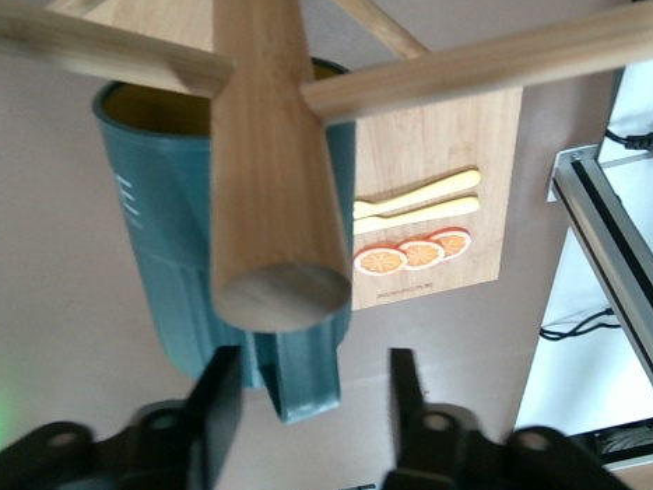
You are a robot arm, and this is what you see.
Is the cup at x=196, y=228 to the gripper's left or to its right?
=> Should be left.
